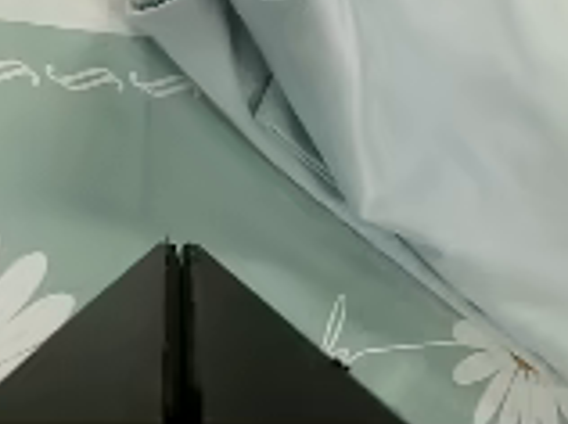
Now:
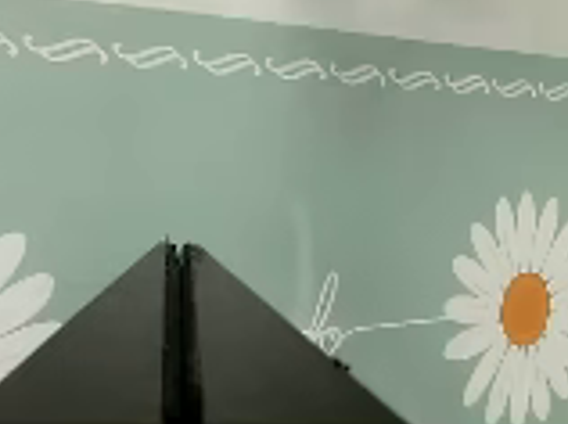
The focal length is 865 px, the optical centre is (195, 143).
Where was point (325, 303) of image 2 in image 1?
[335, 323]
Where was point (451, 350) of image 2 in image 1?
[459, 374]
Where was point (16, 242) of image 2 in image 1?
[37, 262]
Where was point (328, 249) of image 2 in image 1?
[338, 272]
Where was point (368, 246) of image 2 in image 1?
[376, 269]
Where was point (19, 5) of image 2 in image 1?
[41, 38]
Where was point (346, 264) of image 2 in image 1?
[355, 287]
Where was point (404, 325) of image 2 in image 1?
[413, 347]
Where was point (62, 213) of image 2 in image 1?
[82, 235]
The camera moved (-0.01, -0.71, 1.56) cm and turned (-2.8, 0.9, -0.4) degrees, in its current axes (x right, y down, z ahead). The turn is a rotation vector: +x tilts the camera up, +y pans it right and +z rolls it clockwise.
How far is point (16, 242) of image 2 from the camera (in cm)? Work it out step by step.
In image 1: (37, 262)
Lens distortion: small
With the camera's turn undone = (37, 262) rotated by (2.8, -0.9, 0.4) degrees = (23, 218)
Disparity in y = 218 - 242 = -24 px
Pixels from centre = 218 - 143 = 75 px
Depth = (focal length * move down - pixels from centre * move ahead) / disparity = (865 * (-0.71) - 75 * 1.56) / (-24) = (-614.15 - 117) / (-24) = -731.15 / (-24) = 30.5 cm
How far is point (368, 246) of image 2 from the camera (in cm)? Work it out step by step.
In image 1: (376, 269)
Lens distortion: small
With the camera's turn undone = (376, 269) rotated by (2.8, -0.9, 0.4) degrees = (360, 227)
Disparity in y = 227 - 246 = -19 px
Pixels from centre = 227 - 143 = 84 px
Depth = (focal length * move down - pixels from centre * move ahead) / disparity = (865 * (-0.71) - 84 * 1.56) / (-19) = (-614.15 - 131.04) / (-19) = -745.19 / (-19) = 39.2 cm
